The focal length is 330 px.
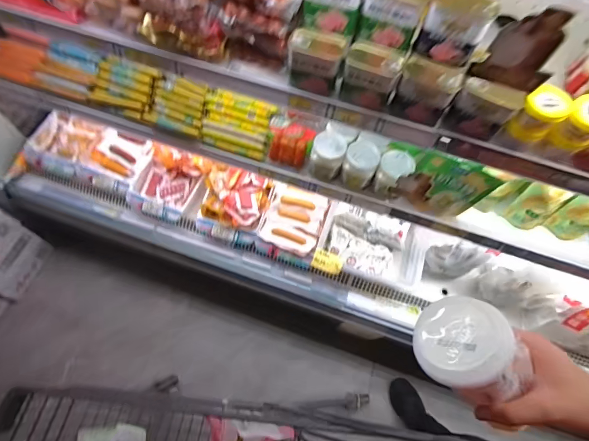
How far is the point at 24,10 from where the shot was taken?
70.7 cm

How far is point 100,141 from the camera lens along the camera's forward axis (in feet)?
3.909

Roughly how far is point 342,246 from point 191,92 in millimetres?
645

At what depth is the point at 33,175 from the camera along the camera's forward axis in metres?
1.171

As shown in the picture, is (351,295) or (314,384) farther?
(314,384)

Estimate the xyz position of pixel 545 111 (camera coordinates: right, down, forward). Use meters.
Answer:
(0.396, -0.173, 0.520)

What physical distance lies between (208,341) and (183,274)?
0.288 meters

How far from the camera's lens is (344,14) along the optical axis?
54.5 centimetres

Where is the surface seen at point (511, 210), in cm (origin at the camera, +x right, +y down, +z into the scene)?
(56.2, -2.5, 85.2)

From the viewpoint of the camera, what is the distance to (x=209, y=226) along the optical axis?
107.9cm

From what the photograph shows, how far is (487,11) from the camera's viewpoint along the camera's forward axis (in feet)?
1.616

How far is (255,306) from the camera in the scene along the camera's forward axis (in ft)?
4.483

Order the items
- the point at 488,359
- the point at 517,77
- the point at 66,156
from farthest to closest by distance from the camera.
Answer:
1. the point at 66,156
2. the point at 517,77
3. the point at 488,359

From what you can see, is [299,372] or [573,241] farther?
[299,372]

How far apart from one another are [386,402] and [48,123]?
65.53 inches

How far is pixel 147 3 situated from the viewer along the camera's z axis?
590 mm

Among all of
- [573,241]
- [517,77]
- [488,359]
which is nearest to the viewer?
[488,359]

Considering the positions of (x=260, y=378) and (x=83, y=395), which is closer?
(x=83, y=395)

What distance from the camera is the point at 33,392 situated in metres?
0.646

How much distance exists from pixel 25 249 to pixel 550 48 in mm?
1604

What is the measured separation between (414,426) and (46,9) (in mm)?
1632

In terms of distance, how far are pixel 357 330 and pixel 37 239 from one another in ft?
4.194

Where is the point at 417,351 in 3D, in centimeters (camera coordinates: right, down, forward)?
(12.2, 13.0, 32.7)
